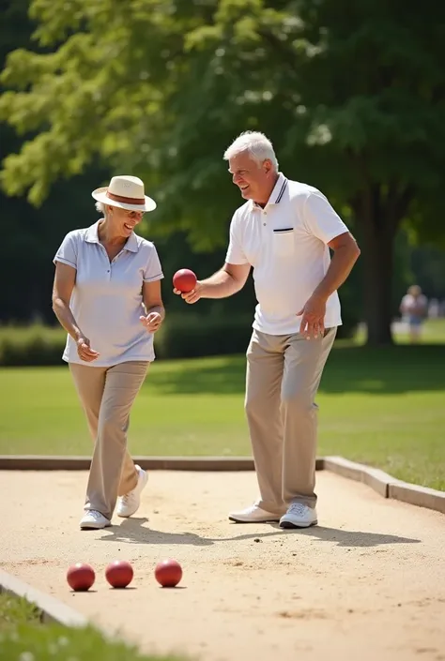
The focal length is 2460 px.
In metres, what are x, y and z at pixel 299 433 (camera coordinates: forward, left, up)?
(14.63, -0.45, -0.61)

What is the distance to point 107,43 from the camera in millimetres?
51668

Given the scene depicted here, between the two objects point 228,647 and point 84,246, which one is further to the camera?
point 84,246

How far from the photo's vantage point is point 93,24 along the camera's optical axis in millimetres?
50742

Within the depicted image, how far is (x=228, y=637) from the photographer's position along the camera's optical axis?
29.6 feet

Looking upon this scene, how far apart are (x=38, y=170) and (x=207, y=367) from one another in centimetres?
590

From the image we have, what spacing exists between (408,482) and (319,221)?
339 centimetres

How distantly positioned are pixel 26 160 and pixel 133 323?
38.0 metres

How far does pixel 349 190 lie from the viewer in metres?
46.2

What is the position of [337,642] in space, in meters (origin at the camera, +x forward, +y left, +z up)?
(8.91, -0.42, -1.13)

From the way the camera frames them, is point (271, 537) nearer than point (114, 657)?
No

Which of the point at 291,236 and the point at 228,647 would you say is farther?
the point at 291,236

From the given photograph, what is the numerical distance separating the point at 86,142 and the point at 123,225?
38.3 meters

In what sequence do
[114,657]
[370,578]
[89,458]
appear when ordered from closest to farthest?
[114,657], [370,578], [89,458]

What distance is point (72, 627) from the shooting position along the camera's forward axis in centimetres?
860

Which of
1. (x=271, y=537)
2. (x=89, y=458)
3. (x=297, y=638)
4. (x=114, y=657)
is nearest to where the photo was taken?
(x=114, y=657)

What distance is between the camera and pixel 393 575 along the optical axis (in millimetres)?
11528

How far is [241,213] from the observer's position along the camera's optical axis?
15.3 m

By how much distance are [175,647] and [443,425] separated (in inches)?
707

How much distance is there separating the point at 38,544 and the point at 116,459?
1415 mm

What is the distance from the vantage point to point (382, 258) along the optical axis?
5126 centimetres

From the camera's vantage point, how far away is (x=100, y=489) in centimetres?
1469

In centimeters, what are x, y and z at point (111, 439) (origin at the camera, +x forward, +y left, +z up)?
(1469, 66, -65)
